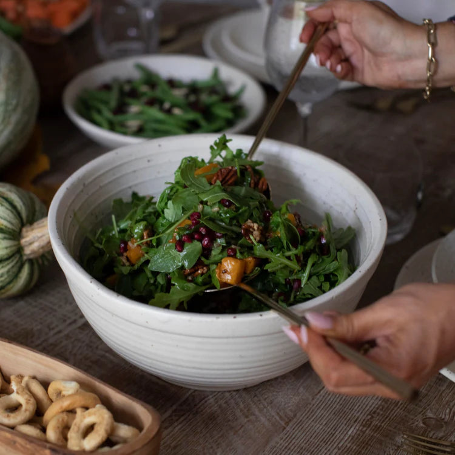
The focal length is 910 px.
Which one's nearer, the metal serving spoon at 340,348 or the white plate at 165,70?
The metal serving spoon is closer.
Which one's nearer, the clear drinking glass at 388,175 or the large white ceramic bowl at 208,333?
The large white ceramic bowl is closer.
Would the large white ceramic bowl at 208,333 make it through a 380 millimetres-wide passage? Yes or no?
Yes
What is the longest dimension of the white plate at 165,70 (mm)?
My estimate is 253 millimetres.
